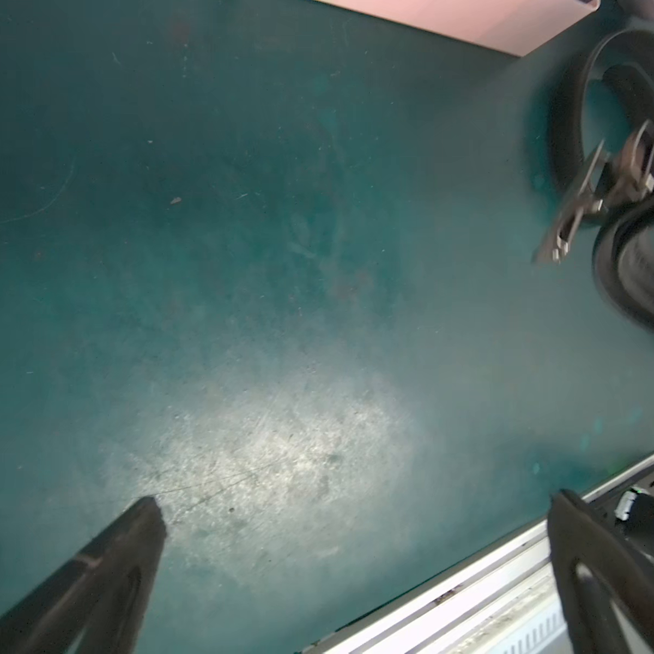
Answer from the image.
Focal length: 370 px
The correct sideways move for the gripper to avoid the metal buckle at pixel (628, 167) is to the left.
best vertical move in the frame to get away from the metal buckle at pixel (628, 167): down
